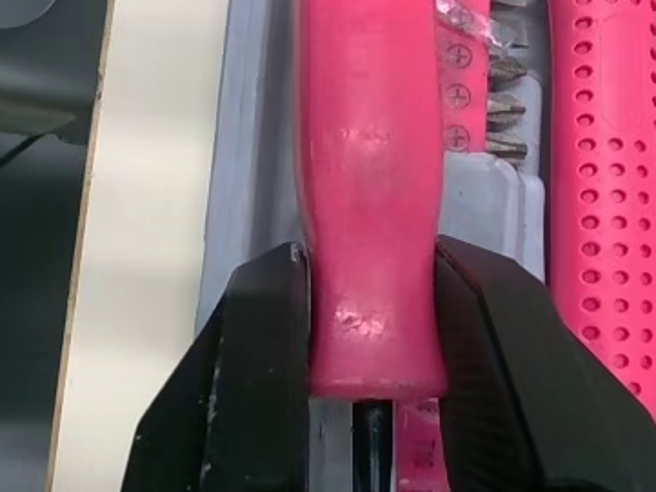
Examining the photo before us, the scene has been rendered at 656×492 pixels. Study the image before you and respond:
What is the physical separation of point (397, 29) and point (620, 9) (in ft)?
0.20

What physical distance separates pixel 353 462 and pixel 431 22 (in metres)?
0.07

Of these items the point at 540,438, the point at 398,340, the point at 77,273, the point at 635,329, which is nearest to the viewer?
the point at 540,438

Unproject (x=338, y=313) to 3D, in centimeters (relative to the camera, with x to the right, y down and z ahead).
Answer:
(0.1, 0.8, 8.9)

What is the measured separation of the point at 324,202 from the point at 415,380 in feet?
0.08

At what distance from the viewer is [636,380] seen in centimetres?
12.5

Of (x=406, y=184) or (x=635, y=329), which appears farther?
(x=635, y=329)

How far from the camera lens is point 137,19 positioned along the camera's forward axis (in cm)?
15.7

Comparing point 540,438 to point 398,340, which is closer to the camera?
point 540,438

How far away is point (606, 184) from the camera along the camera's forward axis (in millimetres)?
130

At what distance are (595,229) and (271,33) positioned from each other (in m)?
0.07

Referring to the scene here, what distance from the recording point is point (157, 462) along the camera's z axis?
0.06 m

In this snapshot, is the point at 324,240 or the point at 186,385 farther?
the point at 324,240

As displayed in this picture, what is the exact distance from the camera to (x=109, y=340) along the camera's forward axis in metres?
0.15

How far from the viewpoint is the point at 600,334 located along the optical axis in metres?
0.13

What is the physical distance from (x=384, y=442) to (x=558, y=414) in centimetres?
5.1

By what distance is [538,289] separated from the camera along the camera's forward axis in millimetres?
80

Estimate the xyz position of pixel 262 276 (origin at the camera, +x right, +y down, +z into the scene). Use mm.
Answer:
(-8, 4, 83)

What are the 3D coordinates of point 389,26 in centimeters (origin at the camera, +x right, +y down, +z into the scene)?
(0.9, -3.1, 9.8)

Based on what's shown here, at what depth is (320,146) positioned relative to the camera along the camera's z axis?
0.314 ft

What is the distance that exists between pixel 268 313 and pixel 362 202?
0.02 metres

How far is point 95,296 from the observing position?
14.8cm

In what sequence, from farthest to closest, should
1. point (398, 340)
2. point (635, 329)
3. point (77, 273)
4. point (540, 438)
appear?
1. point (77, 273)
2. point (635, 329)
3. point (398, 340)
4. point (540, 438)
